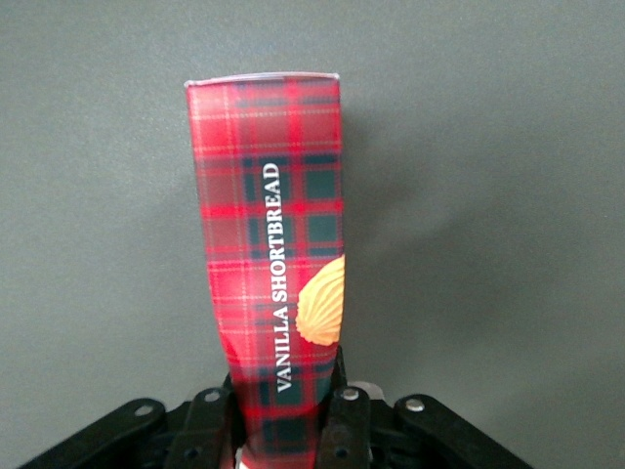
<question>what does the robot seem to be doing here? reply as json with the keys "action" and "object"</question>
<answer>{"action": "holding", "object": "vanilla shortbread box"}</answer>
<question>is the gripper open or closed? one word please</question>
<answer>closed</answer>
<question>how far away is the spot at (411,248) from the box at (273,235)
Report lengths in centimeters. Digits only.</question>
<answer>12.6</answer>
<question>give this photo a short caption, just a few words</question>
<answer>gripper with a red tartan package</answer>
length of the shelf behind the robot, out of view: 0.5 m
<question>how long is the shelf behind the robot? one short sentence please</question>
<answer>the shelf behind the robot is 0.5 m long.</answer>
